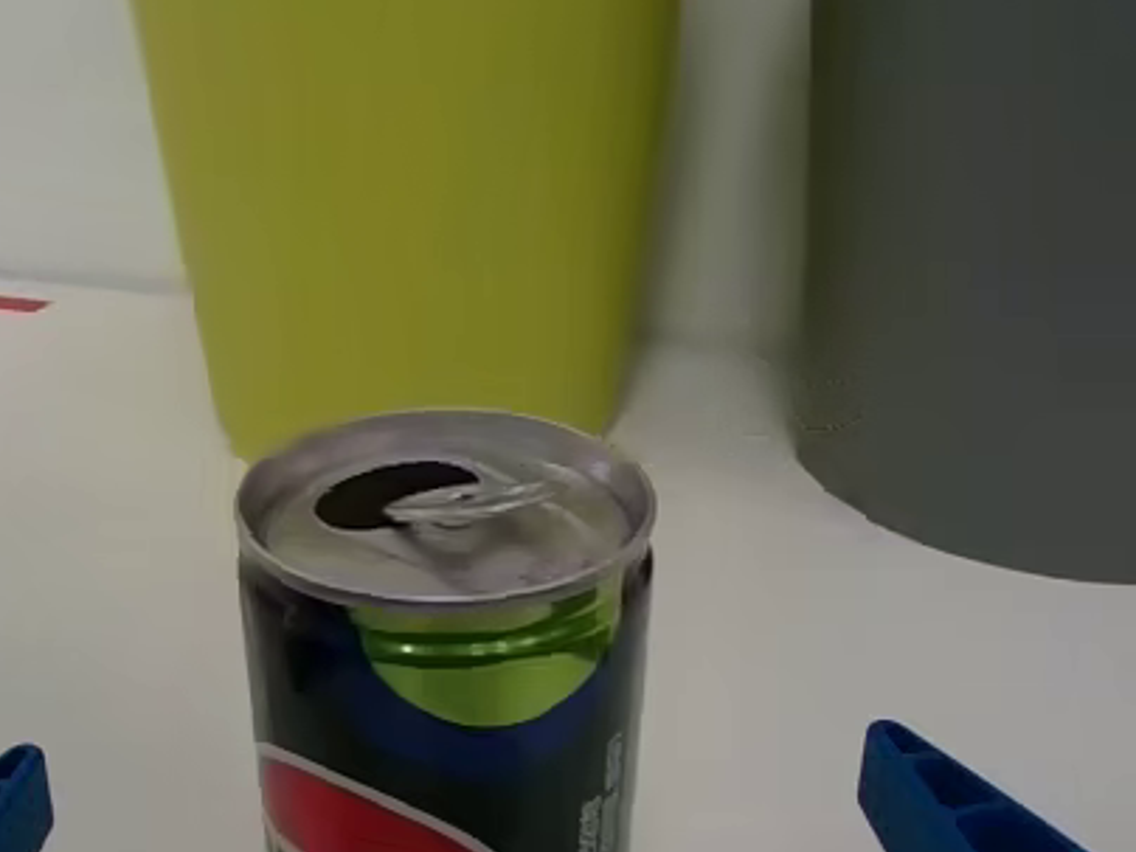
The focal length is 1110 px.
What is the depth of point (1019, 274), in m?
0.290
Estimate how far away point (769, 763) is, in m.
0.244
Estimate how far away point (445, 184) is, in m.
0.323
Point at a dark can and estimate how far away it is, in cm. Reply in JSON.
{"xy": [445, 814], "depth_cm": 12.7}
